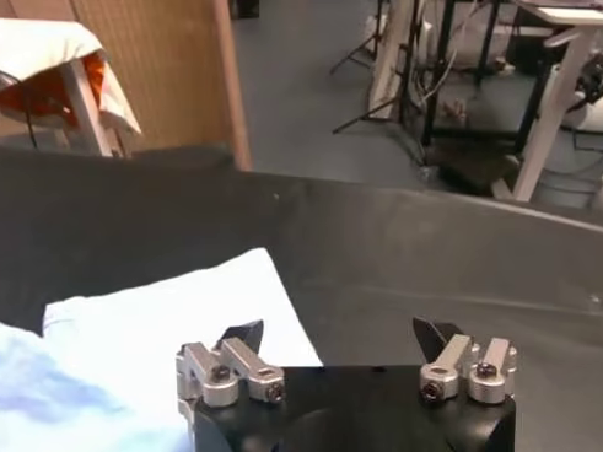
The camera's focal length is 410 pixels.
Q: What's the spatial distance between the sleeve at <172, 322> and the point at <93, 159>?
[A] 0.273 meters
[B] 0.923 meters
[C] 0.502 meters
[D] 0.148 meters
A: [A]
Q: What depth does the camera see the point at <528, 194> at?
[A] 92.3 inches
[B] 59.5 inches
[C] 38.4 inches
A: [B]
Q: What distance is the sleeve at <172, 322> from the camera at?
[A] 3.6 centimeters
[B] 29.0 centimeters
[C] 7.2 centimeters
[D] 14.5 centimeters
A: [B]
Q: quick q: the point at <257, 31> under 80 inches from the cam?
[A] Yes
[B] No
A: [B]
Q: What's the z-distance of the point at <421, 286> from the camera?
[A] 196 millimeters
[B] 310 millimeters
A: [B]
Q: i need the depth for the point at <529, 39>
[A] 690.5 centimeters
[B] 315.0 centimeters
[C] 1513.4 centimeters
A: [B]
